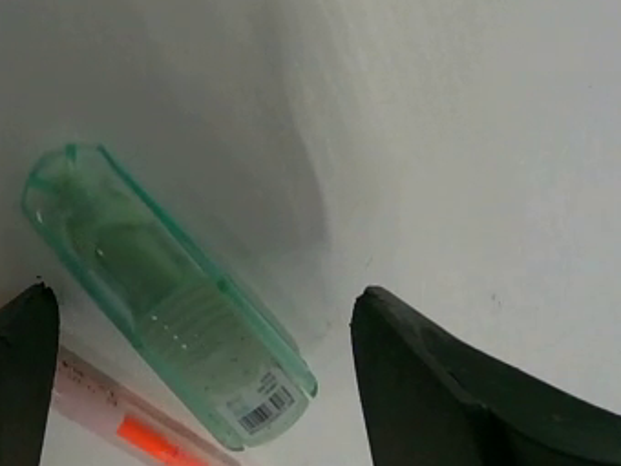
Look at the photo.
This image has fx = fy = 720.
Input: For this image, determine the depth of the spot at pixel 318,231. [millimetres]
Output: 165 millimetres
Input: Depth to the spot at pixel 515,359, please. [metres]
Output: 0.207 metres
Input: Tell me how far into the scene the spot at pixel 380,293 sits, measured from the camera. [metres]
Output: 0.143 metres
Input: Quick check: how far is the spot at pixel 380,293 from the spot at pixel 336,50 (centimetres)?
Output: 5.1 centimetres
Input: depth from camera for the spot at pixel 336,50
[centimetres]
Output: 14.9 centimetres
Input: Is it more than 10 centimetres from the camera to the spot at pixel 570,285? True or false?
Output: true
